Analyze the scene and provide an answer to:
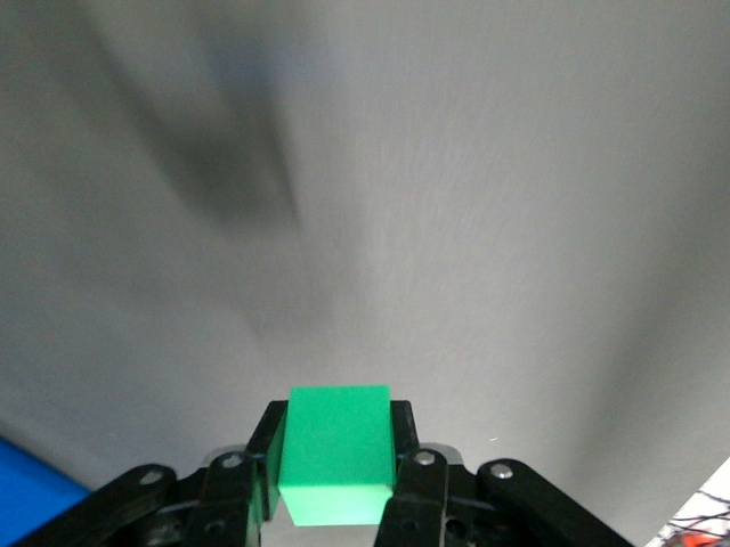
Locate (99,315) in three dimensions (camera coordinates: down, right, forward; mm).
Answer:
(19, -137, 223)

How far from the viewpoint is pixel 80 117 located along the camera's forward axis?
16.1cm

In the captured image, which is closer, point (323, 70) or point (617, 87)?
point (323, 70)

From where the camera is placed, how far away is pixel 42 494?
0.961ft

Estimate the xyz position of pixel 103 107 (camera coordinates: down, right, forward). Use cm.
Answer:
(-6.2, -9.7, 16.0)

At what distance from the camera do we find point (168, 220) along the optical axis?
0.637ft

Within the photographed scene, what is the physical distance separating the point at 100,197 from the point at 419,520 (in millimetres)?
174

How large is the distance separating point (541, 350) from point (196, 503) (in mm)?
261

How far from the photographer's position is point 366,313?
0.829 ft

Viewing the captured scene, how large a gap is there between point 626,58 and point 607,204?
0.239 feet

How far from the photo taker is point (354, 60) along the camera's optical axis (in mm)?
163

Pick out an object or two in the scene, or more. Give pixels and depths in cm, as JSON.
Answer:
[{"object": "green cube", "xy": [337, 455], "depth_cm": 13.3}]

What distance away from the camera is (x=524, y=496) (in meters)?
0.100

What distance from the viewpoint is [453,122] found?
184 mm

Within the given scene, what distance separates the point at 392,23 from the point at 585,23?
74 millimetres

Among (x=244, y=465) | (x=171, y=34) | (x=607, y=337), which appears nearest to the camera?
(x=244, y=465)

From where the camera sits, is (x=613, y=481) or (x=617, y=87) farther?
(x=613, y=481)

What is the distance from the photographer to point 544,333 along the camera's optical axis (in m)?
0.291
